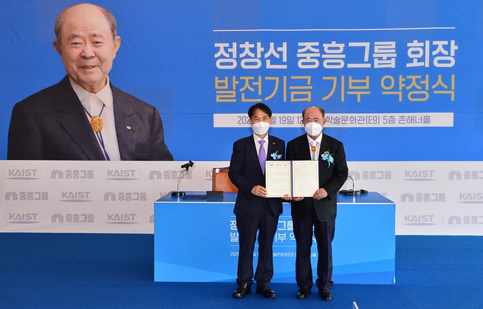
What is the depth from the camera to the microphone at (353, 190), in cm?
400.0
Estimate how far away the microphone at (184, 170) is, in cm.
400.8
